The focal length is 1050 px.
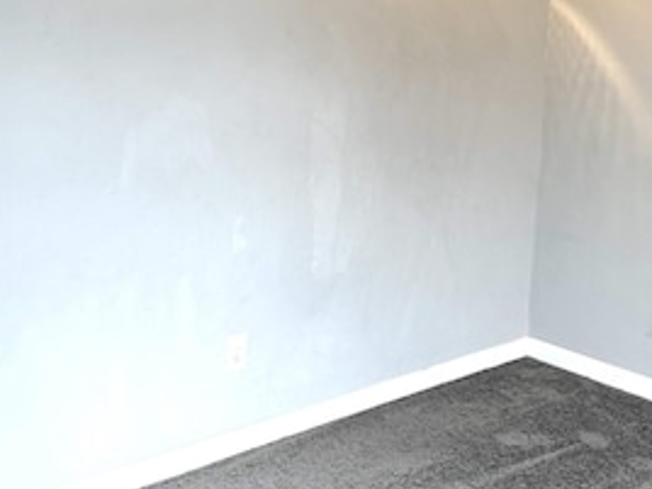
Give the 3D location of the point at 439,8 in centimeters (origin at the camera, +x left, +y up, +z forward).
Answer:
(-40, 84, 373)

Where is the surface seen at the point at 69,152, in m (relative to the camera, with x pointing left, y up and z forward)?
(0.70, 0.25, 2.81)

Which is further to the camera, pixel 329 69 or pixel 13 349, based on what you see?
pixel 329 69

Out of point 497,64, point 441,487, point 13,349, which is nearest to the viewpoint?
point 13,349

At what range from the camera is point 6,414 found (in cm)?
288

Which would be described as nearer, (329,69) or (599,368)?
(329,69)

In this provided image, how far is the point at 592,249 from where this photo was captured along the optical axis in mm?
4220

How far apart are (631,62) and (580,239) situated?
28.4 inches

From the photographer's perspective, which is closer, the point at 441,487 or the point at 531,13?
the point at 441,487

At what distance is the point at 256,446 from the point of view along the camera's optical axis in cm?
355

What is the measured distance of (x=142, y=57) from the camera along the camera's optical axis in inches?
114

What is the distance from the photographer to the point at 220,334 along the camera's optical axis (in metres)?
3.34

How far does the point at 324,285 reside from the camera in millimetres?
3632

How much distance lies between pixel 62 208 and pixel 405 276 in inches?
58.9

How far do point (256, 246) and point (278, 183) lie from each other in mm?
214

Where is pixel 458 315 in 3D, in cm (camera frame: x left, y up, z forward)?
(-51, -27, 419)

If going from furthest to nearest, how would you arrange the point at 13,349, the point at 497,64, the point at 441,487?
1. the point at 497,64
2. the point at 441,487
3. the point at 13,349

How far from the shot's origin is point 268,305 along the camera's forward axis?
3462 millimetres

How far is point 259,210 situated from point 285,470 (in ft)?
2.72

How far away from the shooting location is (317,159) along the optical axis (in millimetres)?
3471

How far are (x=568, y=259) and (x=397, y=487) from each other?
1.39 meters

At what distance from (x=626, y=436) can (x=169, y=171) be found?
6.15 ft

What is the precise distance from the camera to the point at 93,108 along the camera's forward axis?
111 inches
